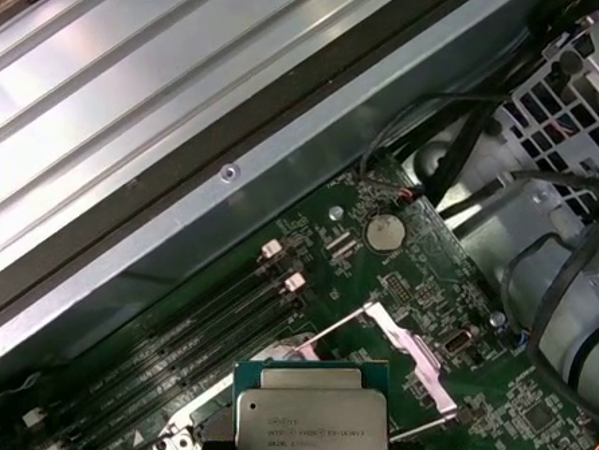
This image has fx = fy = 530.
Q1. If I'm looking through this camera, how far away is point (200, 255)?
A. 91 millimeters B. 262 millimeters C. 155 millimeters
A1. B

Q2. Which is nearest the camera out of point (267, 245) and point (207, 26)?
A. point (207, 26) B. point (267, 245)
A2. B

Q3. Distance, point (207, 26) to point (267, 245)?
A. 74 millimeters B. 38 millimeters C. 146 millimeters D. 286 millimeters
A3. C

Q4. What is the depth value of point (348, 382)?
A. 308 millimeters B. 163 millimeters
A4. B

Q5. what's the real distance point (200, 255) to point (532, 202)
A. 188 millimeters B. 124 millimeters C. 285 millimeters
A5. A

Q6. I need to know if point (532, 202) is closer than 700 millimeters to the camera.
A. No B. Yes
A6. B

